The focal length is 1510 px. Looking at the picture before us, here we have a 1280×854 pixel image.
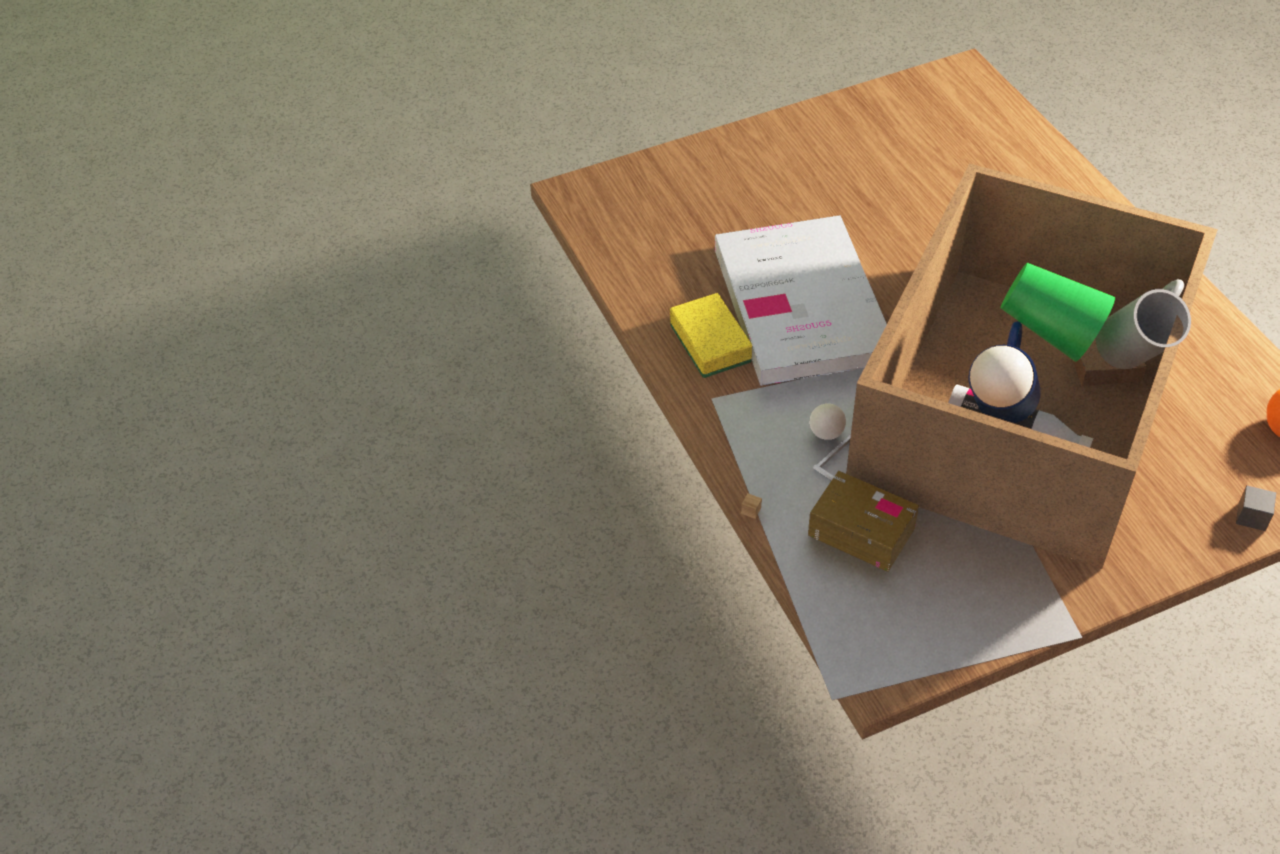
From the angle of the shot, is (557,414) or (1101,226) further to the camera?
(557,414)

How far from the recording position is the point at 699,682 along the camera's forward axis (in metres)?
2.29

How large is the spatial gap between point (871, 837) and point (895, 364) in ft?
2.45

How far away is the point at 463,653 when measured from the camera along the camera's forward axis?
7.646ft

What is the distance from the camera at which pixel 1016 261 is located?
6.290ft

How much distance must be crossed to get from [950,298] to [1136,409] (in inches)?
10.87

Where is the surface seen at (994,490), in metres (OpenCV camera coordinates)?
(0.387, 0.069, 1.649)

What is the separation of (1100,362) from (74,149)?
2.25 m

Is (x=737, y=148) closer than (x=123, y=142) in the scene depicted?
Yes

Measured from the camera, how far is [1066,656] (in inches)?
90.44

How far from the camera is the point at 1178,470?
175.2 cm

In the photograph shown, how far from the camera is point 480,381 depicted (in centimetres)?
270.2

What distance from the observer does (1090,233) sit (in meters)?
1.84

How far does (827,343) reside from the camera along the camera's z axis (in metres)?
1.86

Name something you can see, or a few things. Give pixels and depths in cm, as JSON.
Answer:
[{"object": "mug", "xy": [1153, 322], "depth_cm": 172.8}]

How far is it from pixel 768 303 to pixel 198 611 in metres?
1.09

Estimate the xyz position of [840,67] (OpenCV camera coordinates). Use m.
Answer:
(0.435, -0.780, 3.278)

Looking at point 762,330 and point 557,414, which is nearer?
point 762,330
